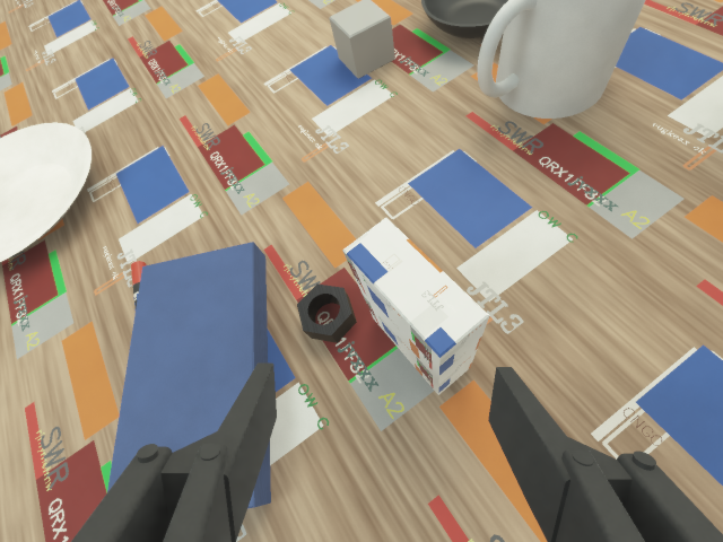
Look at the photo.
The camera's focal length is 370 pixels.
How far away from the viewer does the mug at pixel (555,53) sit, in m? 0.247
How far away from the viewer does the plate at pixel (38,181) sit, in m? 0.364
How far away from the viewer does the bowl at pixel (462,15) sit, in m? 0.361
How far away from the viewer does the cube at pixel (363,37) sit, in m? 0.323
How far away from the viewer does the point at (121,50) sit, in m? 0.456
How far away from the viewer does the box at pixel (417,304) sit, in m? 0.144
